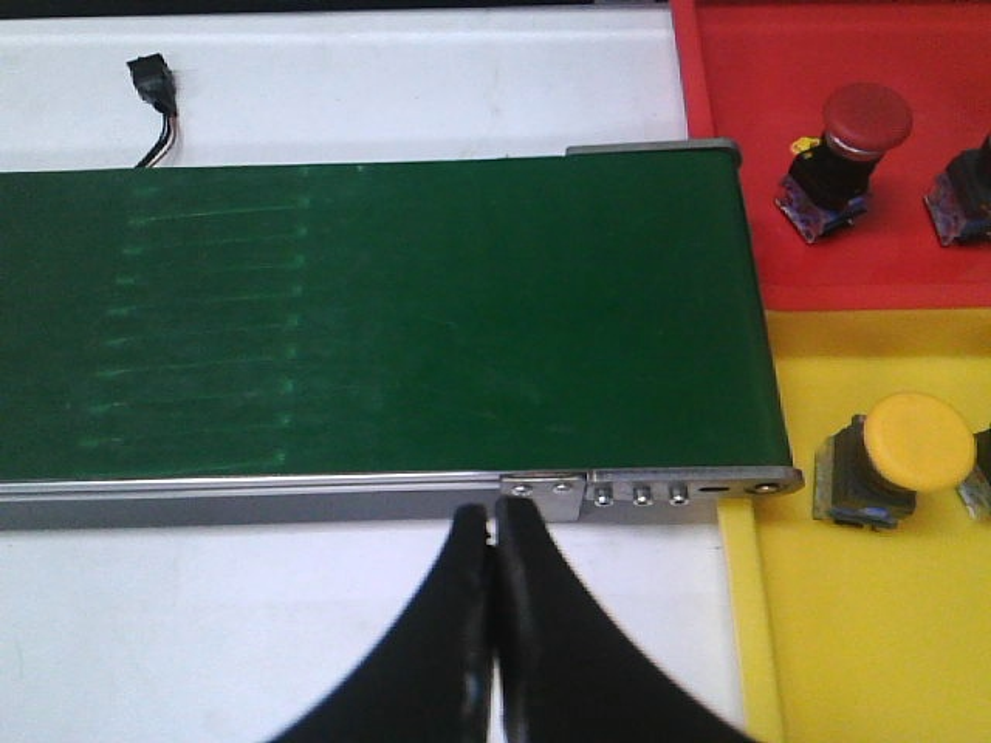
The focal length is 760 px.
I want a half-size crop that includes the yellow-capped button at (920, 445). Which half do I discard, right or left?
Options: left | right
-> left
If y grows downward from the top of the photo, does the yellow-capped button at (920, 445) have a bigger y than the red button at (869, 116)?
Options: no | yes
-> yes
